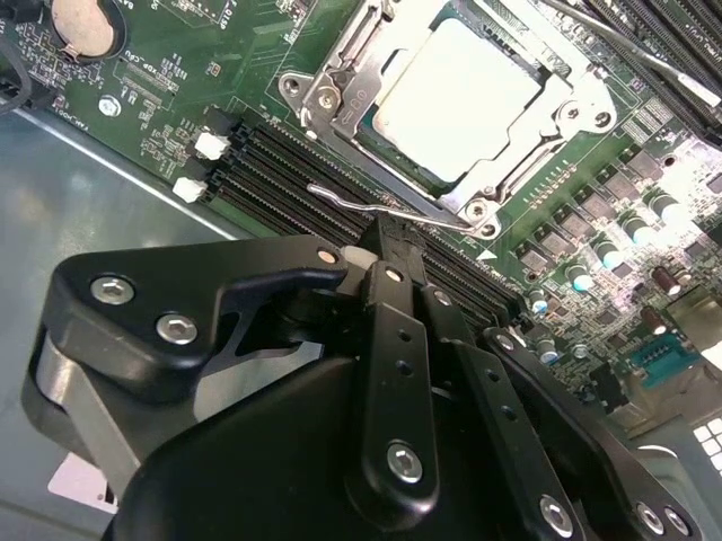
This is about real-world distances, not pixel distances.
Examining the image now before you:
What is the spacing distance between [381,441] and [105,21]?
15.7cm

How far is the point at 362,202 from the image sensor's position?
0.583 feet

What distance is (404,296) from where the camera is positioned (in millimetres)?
113

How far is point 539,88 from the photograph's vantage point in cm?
14.5

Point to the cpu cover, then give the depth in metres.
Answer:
(344,73), 0.149 metres

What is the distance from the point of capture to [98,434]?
2.58 inches

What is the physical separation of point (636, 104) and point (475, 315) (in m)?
0.103

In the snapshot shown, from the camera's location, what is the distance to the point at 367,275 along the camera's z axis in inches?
4.69

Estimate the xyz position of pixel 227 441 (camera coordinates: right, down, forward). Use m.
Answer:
(-0.018, 0.024, 0.061)

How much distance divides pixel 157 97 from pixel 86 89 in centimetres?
2.6

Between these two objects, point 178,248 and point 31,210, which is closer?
point 178,248

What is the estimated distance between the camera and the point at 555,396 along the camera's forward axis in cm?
10.3

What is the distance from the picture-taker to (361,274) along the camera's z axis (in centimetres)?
12.3

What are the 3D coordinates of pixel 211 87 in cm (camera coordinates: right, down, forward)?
(-5.3, -6.5, 15.9)

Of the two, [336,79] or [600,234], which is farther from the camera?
[600,234]

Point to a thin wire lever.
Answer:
(384, 207)

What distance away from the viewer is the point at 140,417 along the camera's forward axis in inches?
2.57

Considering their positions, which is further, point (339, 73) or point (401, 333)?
point (339, 73)

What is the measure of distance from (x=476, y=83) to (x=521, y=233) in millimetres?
66
